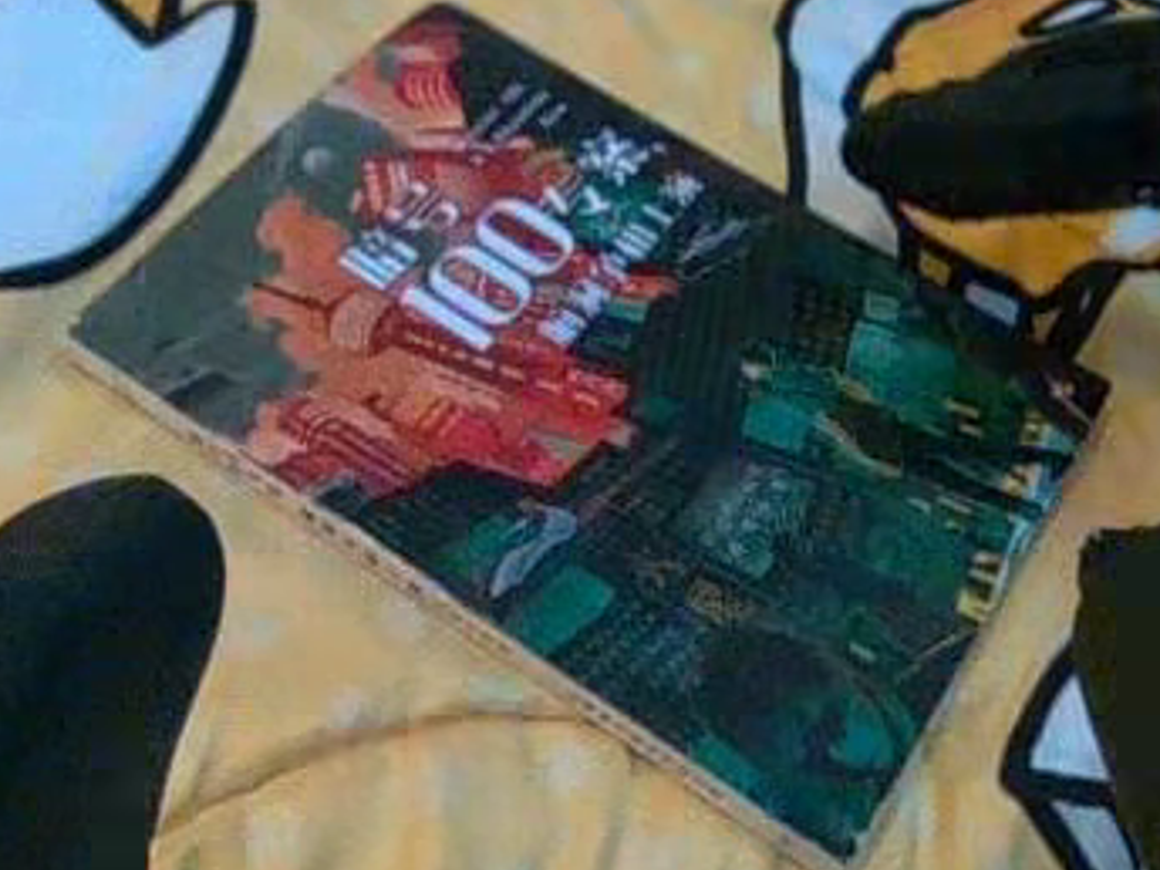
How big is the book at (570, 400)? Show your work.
True size ~ 20.3 cm
Endpoints: (213, 194), (975, 634)
Size in the image = sqrt((975 - 213)**2 + (634 - 194)**2) = 880 px
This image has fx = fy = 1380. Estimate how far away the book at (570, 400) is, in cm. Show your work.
Depth = focal length * true size / size in the image = 1380 * 20.3 / 880 = 31.8 cm
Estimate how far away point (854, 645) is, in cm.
29.0
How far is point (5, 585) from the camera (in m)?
0.081
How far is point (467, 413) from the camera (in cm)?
30.7
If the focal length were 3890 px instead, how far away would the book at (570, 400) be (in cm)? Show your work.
Depth = focal length * true size / size in the image = 3890 * 20.3 / 880 = 89.7 cm
